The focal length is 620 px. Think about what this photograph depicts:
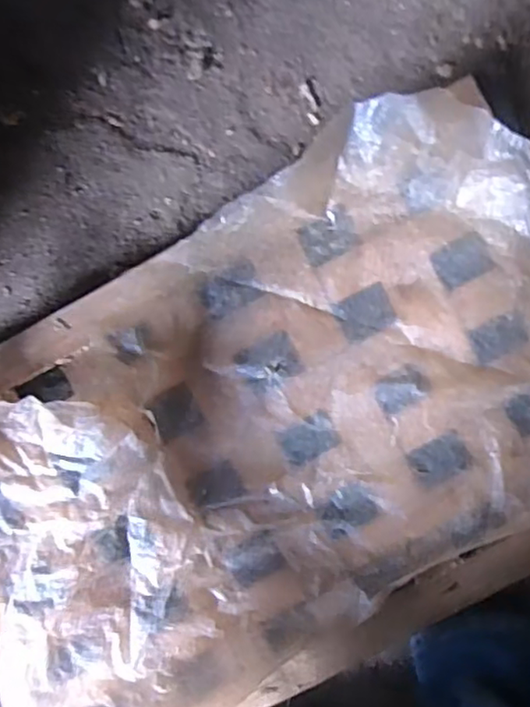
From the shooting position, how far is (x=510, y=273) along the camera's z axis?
0.481m

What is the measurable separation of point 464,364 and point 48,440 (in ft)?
1.067

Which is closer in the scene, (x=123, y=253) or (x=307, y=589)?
(x=307, y=589)

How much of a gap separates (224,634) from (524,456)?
273 mm

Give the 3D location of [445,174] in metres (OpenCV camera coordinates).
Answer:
(0.130, -0.124, 0.475)

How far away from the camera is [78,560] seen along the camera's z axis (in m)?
0.471

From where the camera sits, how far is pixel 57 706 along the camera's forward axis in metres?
0.452

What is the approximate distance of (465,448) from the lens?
48.0 centimetres

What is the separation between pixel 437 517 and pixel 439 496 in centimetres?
1.7

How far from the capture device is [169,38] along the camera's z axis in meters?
0.531

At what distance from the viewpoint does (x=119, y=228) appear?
1.707ft

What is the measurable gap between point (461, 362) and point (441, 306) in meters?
0.045

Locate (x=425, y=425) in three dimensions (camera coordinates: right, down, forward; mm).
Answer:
(123, 59, 473)

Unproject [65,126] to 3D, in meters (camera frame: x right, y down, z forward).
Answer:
(-0.157, -0.172, 0.522)

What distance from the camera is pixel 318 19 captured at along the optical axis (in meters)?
0.529

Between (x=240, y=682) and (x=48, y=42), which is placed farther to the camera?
(x=48, y=42)

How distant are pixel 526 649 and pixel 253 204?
0.388m

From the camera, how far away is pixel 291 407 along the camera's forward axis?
480 millimetres

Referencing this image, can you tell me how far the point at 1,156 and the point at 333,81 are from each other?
10.40 inches

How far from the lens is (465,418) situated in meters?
0.479

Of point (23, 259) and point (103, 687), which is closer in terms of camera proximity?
point (103, 687)
